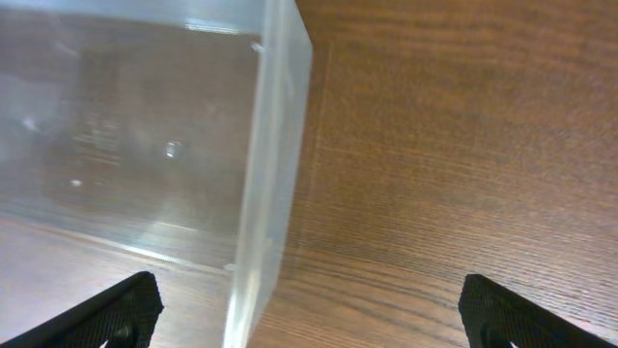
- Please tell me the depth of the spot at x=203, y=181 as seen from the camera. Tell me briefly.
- Approximately 22cm.
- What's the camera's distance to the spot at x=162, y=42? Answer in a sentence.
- I'd say 21cm.
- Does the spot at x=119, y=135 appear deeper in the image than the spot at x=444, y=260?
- yes
